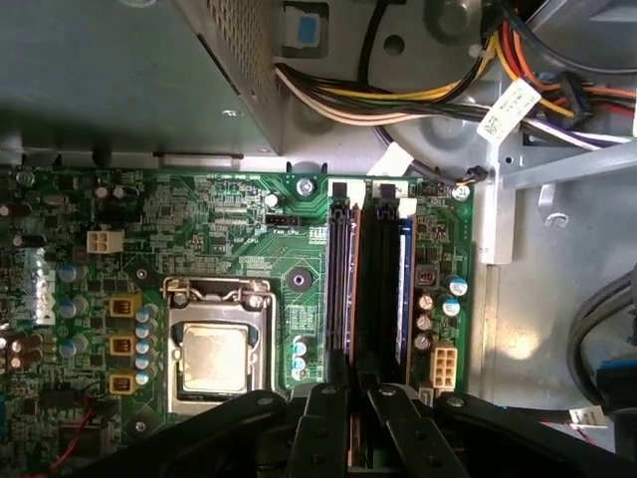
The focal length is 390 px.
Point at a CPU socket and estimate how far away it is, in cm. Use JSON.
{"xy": [220, 353], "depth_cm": 18.3}
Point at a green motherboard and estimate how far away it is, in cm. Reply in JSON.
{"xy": [164, 294], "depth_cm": 18.2}
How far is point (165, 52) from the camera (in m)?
0.074
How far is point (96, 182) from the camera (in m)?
0.184
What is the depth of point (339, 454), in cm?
7.9
